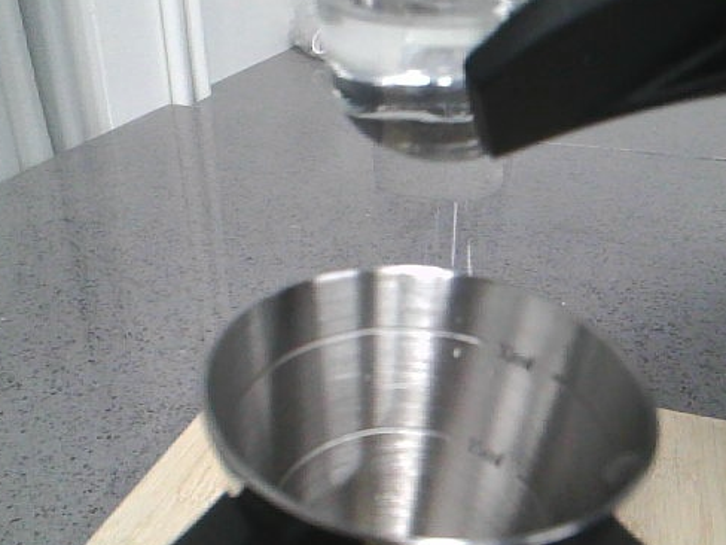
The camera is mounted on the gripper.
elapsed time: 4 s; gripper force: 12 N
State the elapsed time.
The elapsed time is 4 s.

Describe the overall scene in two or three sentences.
A shiny metal measuring cup with marked lines inside stands over a pale wooden board on a speckled grey countertop. Above it is a clear, see-through container, with a dark gripper part reaching in from the upper right. White panelling is visible at the upper left.

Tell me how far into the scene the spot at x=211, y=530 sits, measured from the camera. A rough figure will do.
0.08 metres

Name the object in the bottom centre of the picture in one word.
Jigger

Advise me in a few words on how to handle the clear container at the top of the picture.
Grip gently and tilt slowly.

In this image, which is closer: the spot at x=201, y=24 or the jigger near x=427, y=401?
The jigger near x=427, y=401

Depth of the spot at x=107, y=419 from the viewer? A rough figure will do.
0.37 metres

